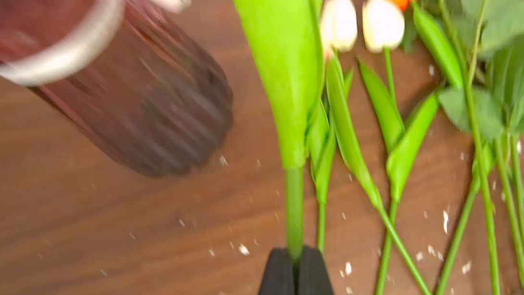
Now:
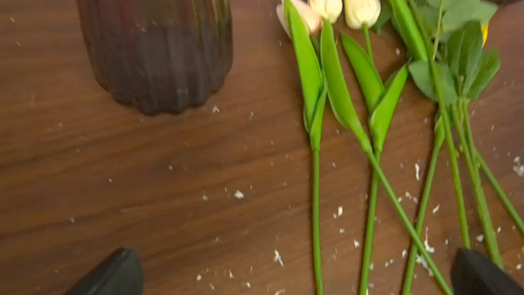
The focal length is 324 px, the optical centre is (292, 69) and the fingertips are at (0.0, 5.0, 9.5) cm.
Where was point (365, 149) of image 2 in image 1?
[375, 204]
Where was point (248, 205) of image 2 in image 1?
[253, 261]
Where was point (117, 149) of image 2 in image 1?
[137, 206]
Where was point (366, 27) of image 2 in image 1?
[387, 51]
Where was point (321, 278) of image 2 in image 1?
out of view
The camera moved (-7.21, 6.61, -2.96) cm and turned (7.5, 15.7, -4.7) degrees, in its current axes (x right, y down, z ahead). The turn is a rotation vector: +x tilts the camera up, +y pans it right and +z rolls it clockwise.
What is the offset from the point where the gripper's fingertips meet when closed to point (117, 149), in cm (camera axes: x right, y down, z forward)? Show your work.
In image 1: (137, 206)
Lens distortion: small
Corrected for the turn = (137, 206) rotated by (-7.5, -15.7, 4.7) degrees = (-29, 275)
Shift in x = -29 − 117 = -146 px
Pixels from centre = -29 − 292 = -321 px
Depth = (focal length × move right − pixels from centre × move ahead) ÷ shift = (324 × (-7.21) − (-321) × (-2.96)) ÷ (-146) = (-2336.04 − 950.16) ÷ (-146) = -3286.2 ÷ (-146) = 22.5 cm
Right of the camera ≈ -12.2 cm
Down from the camera ≈ 5.2 cm
Offset = (right, down, depth) − fingertips = (-12.2, 5.2, 22.5) − (0.0, 5.0, 9.5) = (-12.2, 0.2, 13.0) cm
If I closed now, would that point be between the fingertips? no
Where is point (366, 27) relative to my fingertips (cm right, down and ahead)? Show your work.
In image 1: (387, 51)
Lens distortion: small
Corrected for the turn = (387, 51) rotated by (-7.5, -15.7, 4.7) degrees = (295, 98)
Shift in x = 295 − 366 = -71 px
Pixels from centre = 295 − 292 = 3 px
Depth = (focal length × move right − pixels from centre × move ahead) ÷ shift = (324 × (-7.21) − 3 × (-2.96)) ÷ (-71) = (-2336.04 − (-8.88)) ÷ (-71) = -2327.16 ÷ (-71) = 32.8 cm
Right of the camera ≈ 7.4 cm
Down from the camera ≈ -4.0 cm
Offset = (right, down, depth) − fingertips = (7.4, -4.0, 32.8) − (0.0, 5.0, 9.5) = (7.4, -9.0, 23.3) cm
If I closed now, would that point be between the fingertips? no
